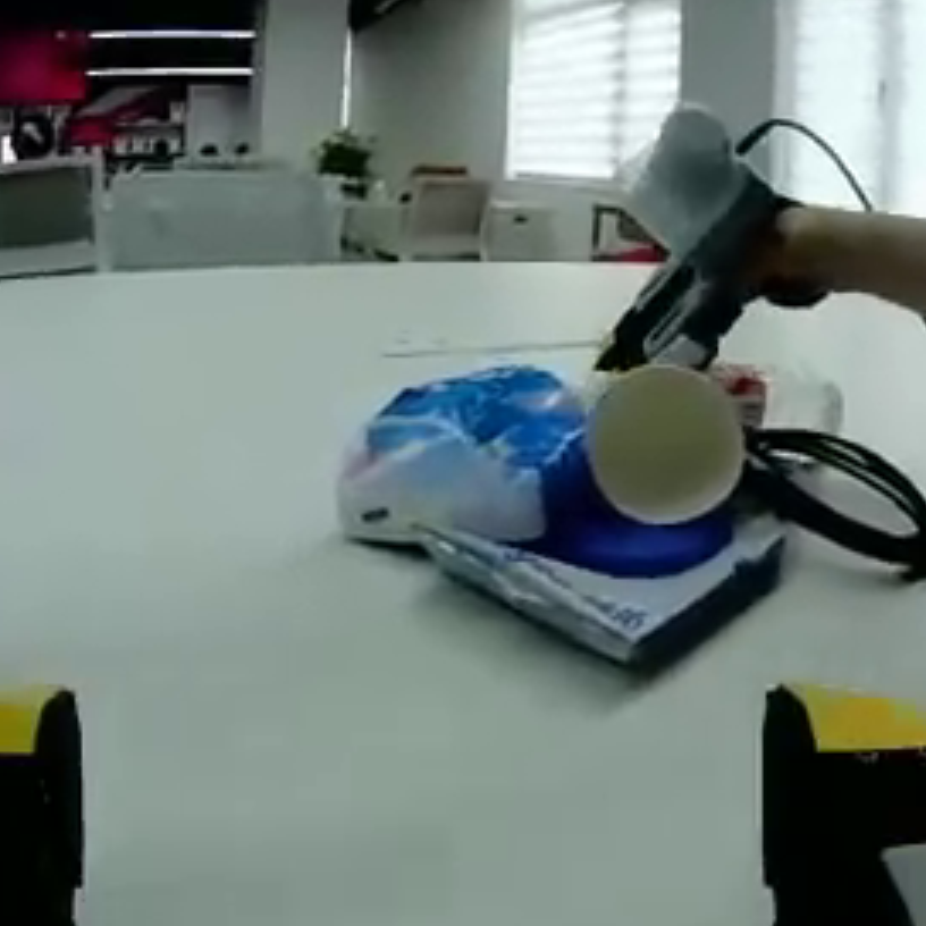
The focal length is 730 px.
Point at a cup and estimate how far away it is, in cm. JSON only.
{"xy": [665, 440], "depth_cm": 31.5}
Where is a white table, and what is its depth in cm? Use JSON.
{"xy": [45, 553], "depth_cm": 29.0}
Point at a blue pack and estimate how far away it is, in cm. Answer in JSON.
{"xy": [604, 539], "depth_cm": 30.1}
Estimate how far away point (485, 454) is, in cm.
29.3
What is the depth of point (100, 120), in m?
5.295
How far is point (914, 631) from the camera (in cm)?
24.8
